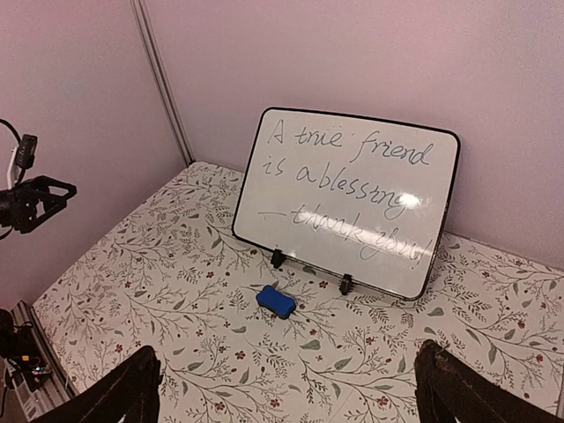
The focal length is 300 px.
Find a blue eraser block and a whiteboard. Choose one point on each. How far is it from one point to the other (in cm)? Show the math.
Blue eraser block: pixel (278, 303), depth ≈ 51.2 cm
Whiteboard: pixel (345, 193), depth ≈ 53.6 cm
Difference across the image ≈ 22.9 cm
Depth difference = 53.6 - 51.2 = 2.4 cm
Total distance = √(difference across the image² + depth difference²) = √(22.9² + 2.4²) = 23.0 cm
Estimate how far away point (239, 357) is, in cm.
46.1
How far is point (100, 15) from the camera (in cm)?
58.9
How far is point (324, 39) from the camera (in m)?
0.498
